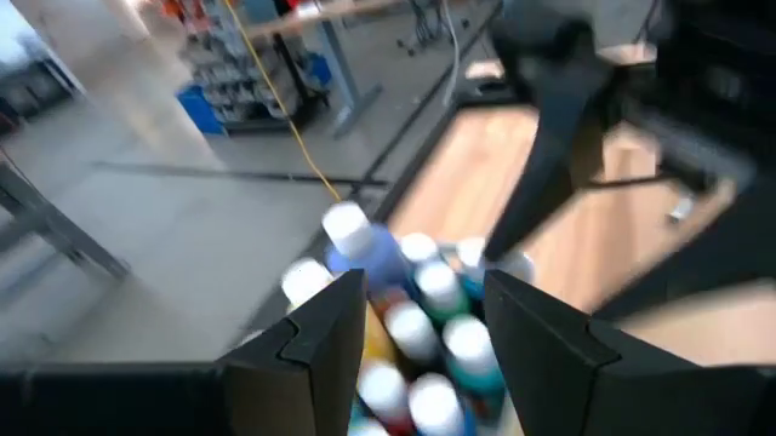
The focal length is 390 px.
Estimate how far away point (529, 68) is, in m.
0.165
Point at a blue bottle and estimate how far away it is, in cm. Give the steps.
Pixel: (365, 250)
Opposite edges: (323, 217), (405, 292)
Size in pixels = √((405 - 323)² + (292 - 217)²) = 111 px
True size ≈ 7.9 cm
Depth = focal length · true size / size in pixels = 390 · 7.9 / 111 = 27.8 cm
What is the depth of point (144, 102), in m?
5.066
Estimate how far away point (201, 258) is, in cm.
213.2
